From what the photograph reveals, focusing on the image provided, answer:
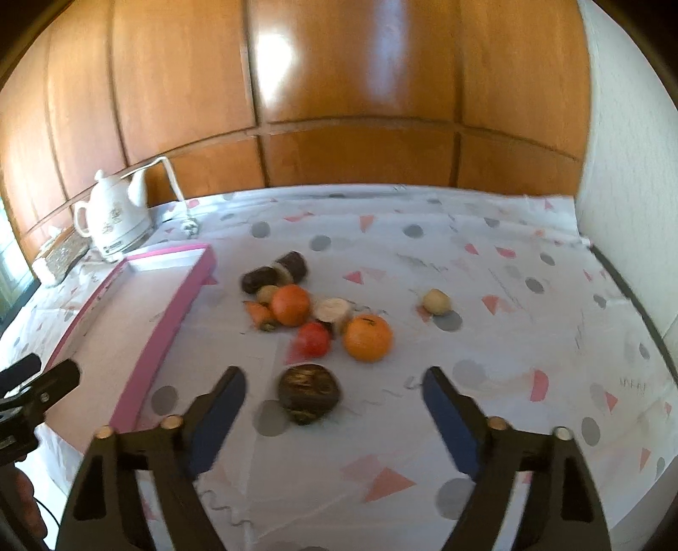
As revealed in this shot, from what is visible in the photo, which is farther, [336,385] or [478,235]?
[478,235]

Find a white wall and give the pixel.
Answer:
(632, 170)

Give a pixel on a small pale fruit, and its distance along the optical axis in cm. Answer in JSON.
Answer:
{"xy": [437, 301], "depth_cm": 24.3}

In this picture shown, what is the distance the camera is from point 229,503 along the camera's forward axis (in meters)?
0.122

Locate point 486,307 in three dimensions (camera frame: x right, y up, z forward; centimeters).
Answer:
(16.7, -1.3, 25.1)

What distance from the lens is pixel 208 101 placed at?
365 mm

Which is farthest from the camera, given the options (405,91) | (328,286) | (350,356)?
(405,91)

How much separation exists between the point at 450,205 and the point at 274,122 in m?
0.370

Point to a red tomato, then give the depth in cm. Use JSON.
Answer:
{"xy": [314, 339], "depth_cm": 21.1}

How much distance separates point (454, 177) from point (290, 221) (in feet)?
1.128

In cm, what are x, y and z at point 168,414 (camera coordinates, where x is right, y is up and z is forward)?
(-13.8, -9.9, 17.0)

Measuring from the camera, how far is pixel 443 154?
1.391ft

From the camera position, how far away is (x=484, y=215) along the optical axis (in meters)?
0.410

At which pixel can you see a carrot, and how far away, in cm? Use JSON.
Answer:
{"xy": [259, 313], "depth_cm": 24.0}

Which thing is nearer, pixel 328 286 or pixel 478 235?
pixel 328 286

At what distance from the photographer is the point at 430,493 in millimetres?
124

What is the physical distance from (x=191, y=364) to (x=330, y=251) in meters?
0.223

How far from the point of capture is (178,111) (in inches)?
14.56

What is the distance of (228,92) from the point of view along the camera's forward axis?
35.7 centimetres

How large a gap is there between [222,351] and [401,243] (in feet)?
0.868

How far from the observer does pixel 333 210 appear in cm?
43.3
